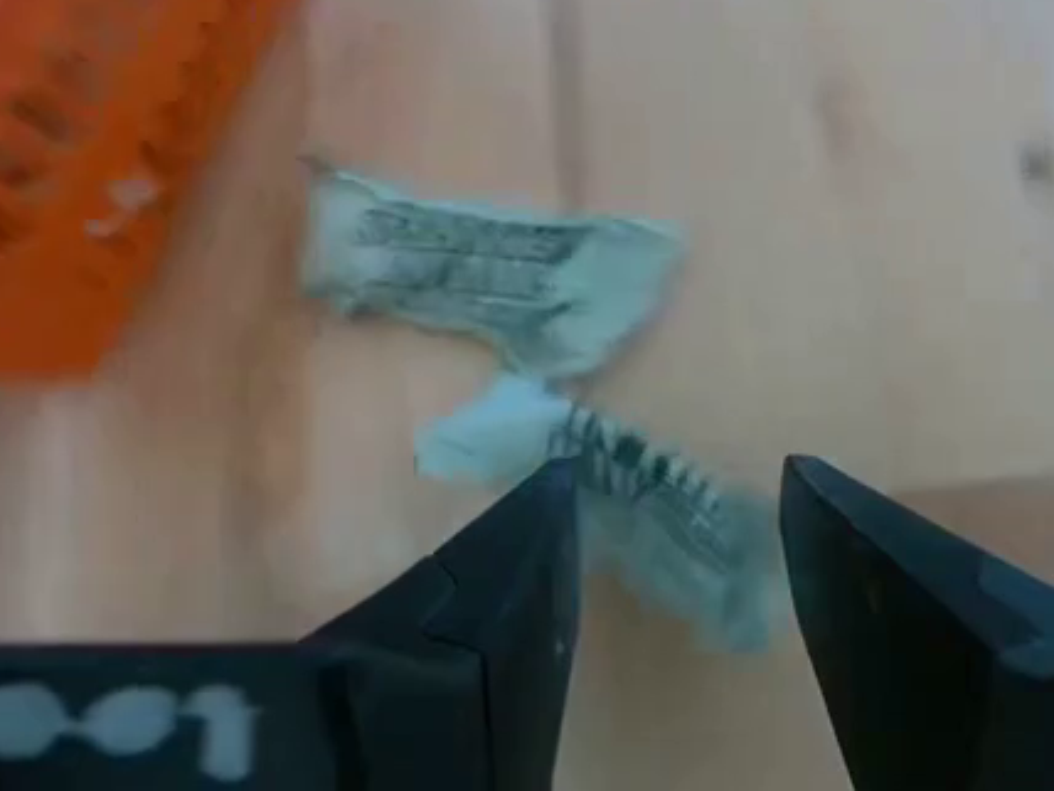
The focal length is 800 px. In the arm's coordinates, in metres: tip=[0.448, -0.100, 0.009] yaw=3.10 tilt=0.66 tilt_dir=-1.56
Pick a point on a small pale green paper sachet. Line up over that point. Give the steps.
Small pale green paper sachet: at (648, 503)
Spot straight below the gripper: (689, 494)
Offset right in the image ~ -0.006 m
Offset up in the image ~ -0.002 m
Image right, in the arm's axes = (cos(yaw), sin(yaw)) = (cos(3.10), sin(3.10)) = (-0.999, 0.042)
Image up, in the arm's axes = (-sin(yaw), cos(yaw)) = (-0.042, -0.999)
Move = offset right * image right + offset up * image up = -0.006 * (-0.999, 0.042) + (-0.002) * (-0.042, -0.999) = (0.006, 0.002) m
New position = tip + move = (0.448, -0.100) + (0.006, 0.002) = (0.454, -0.098) m
Length of the move = sqrt(0.006**2 + 0.002**2) = 0.006 m
Already lined up (within 0.02 m)? 0.006 < 0.02, so yes
